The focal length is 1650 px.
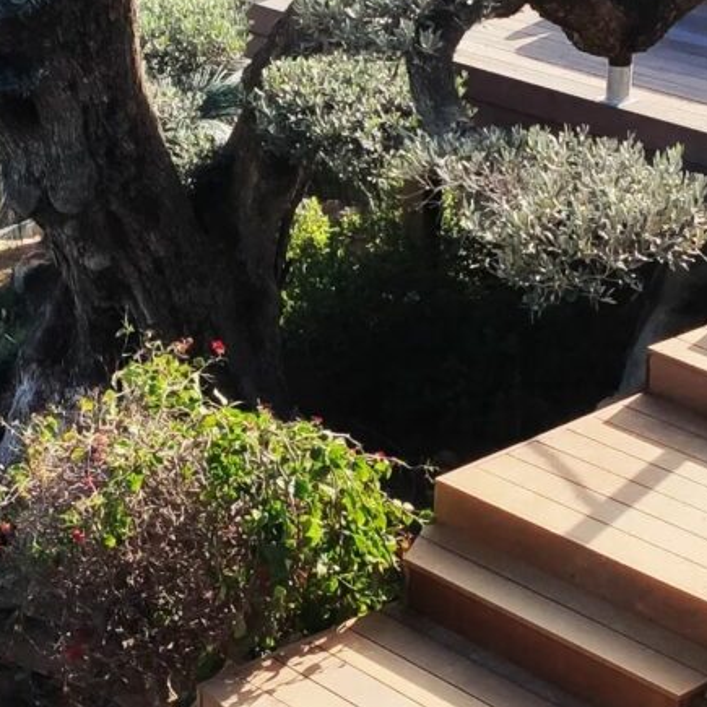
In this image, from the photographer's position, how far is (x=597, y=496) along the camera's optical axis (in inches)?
216

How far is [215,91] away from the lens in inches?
329

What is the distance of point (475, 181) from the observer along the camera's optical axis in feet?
18.4

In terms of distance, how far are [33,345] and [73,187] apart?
116 centimetres

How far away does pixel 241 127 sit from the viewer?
738cm

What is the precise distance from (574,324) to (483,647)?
2889mm

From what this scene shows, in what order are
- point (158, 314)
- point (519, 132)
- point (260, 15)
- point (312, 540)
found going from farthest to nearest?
point (260, 15)
point (158, 314)
point (519, 132)
point (312, 540)

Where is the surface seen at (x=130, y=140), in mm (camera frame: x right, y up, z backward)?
(-941, 900, -6929)

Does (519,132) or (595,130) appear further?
(595,130)

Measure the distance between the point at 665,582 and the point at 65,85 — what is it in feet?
10.7

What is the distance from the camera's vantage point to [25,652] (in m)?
6.44

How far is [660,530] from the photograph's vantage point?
17.2 ft

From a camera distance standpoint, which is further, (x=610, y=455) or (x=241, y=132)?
(x=241, y=132)

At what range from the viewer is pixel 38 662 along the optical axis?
6.34 metres

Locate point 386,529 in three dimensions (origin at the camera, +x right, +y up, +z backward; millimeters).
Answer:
(104, -568, -5384)

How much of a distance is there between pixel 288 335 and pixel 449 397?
929 millimetres

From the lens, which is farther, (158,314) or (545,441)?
(158,314)

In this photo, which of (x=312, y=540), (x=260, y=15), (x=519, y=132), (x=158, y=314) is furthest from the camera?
(x=260, y=15)

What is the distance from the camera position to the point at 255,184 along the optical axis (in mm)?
7274

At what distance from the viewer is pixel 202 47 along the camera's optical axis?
825 cm

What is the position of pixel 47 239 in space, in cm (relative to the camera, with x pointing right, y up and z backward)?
(-136, 51, -730)

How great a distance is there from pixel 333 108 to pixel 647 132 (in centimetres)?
185

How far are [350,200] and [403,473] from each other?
141 cm
